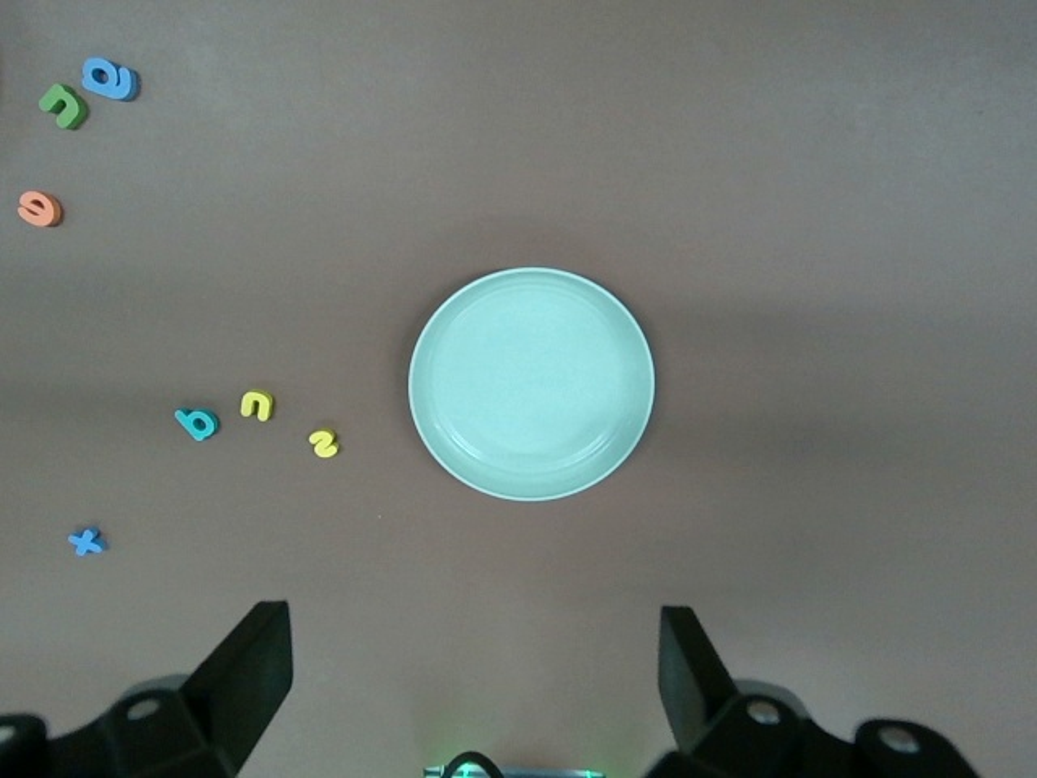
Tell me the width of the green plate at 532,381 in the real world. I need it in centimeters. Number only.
19.8
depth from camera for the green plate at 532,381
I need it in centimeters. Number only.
52.6
